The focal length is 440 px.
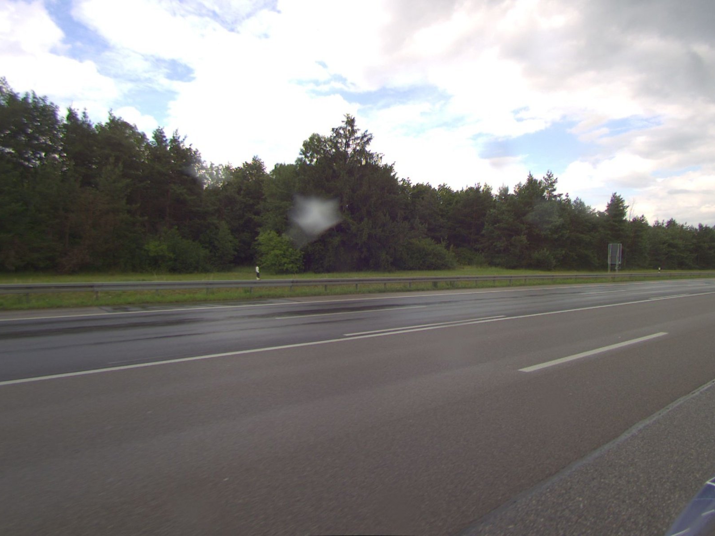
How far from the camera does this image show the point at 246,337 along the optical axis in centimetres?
897

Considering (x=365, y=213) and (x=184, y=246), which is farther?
(x=365, y=213)

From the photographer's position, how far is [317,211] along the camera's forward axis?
35898 mm

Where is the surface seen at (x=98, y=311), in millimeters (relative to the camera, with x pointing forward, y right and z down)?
(13663, -7872, 1261)

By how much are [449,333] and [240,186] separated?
154 feet

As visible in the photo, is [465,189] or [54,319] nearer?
[54,319]

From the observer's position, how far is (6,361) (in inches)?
270

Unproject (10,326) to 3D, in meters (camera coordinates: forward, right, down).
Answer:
(10.33, -7.95, 1.30)

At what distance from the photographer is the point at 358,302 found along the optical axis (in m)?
16.5

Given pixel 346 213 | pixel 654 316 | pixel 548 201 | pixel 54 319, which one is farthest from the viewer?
pixel 548 201

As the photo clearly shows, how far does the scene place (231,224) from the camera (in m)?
42.5

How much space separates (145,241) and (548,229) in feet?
140

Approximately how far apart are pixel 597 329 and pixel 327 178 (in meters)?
30.5

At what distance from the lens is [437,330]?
33.0 ft

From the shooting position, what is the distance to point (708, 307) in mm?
15601

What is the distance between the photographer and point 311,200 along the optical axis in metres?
37.3

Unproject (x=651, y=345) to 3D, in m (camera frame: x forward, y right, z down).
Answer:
(8.19, 5.46, 1.38)

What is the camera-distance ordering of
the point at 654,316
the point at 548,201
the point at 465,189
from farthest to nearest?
the point at 465,189 → the point at 548,201 → the point at 654,316

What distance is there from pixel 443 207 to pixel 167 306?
56273mm

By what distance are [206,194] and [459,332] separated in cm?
4206

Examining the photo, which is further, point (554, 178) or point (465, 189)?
point (465, 189)

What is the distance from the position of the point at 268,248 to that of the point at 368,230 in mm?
7990

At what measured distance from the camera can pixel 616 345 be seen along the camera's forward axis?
8118 millimetres
